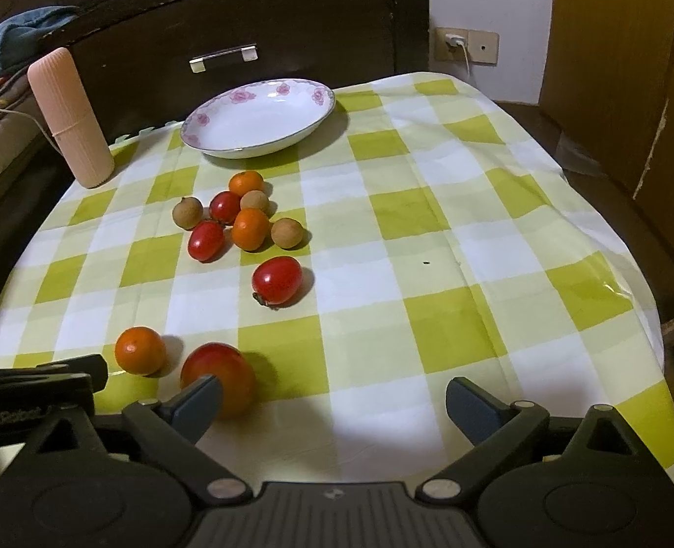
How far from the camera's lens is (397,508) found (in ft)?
0.16

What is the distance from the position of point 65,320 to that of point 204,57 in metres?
0.37

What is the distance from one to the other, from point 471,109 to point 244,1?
322mm

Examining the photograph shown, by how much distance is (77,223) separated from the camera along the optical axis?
0.35 metres

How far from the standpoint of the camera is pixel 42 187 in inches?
15.85

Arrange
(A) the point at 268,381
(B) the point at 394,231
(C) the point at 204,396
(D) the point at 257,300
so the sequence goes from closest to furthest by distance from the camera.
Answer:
(C) the point at 204,396
(A) the point at 268,381
(D) the point at 257,300
(B) the point at 394,231

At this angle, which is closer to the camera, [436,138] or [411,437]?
[411,437]

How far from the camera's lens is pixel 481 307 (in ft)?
0.77

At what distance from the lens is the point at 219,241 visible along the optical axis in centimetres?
28.7

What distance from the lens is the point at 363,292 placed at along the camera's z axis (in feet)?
0.84

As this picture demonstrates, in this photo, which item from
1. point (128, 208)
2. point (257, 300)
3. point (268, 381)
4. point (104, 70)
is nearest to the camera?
point (268, 381)

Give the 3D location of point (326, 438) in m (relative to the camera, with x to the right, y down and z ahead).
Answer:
(-0.006, 0.091, 0.189)

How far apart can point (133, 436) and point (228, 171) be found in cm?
34.8

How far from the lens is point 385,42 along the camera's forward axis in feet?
1.40

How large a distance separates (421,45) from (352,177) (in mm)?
265

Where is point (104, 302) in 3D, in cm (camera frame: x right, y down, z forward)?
(-19.8, 2.2, 26.7)

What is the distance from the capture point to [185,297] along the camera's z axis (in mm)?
266

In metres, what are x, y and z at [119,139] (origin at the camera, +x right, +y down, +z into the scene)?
(-0.342, -0.218, 0.478)

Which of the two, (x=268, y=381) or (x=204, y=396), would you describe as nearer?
(x=204, y=396)

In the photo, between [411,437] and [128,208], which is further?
[128,208]

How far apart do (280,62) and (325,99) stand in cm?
10.9

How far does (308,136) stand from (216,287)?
224mm

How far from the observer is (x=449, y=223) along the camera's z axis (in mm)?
290
